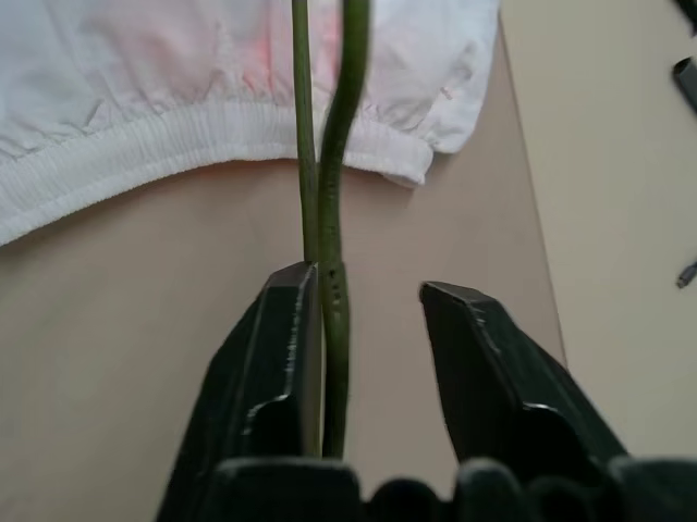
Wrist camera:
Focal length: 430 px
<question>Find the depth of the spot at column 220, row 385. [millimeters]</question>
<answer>around 60 millimeters</answer>
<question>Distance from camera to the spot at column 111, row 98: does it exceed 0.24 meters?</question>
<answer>no</answer>
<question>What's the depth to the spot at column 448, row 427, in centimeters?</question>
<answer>around 8.1 centimeters</answer>
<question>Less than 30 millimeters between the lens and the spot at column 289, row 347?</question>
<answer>no</answer>
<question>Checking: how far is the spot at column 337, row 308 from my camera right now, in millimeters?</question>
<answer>around 100 millimeters</answer>
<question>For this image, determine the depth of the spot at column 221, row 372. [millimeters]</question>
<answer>around 62 millimeters</answer>
